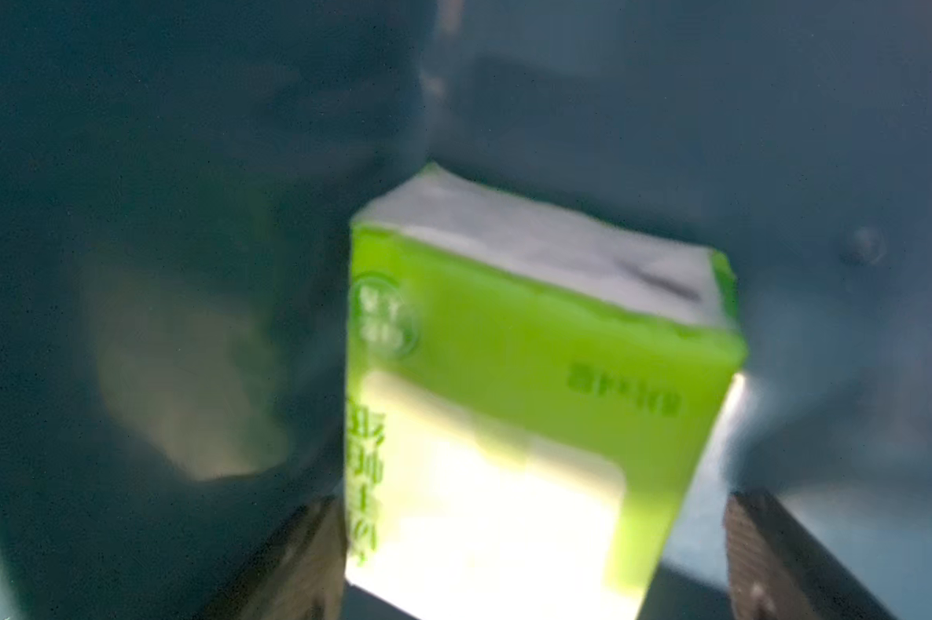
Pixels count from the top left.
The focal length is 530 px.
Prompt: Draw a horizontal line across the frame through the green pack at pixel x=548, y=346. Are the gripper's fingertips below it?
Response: Yes.

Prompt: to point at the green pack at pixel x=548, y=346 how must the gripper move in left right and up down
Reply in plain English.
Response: Adjust 0.003 m right and 0.047 m up.

